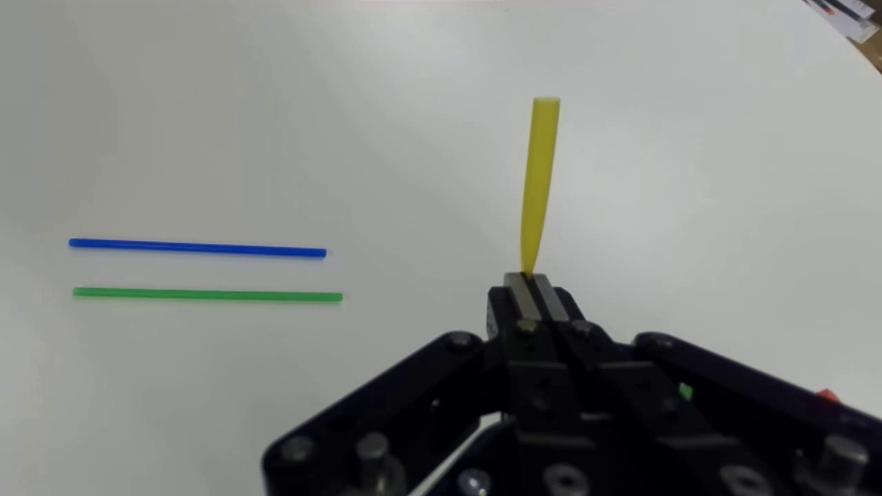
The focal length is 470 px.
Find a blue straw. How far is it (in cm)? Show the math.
Pixel: (198, 249)
Opposite edges: (68, 243), (326, 253)
Apparent size = √((326 - 68)² + (253 - 243)²) = 258 px
Actual size ≈ 25.1 cm
Distance from the camera = focal length · actual size / apparent size = 470 · 25.1 / 258 = 45.7 cm
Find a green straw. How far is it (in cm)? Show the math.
Pixel: (207, 295)
Opposite edges: (73, 293), (342, 298)
Apparent size = √((342 - 73)² + (298 - 293)²) = 269 px
Actual size ≈ 25.0 cm
Distance from the camera = focal length · actual size / apparent size = 470 · 25.0 / 269 = 43.7 cm
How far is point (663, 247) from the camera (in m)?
0.458
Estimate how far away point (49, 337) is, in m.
0.425
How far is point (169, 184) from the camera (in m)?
0.483
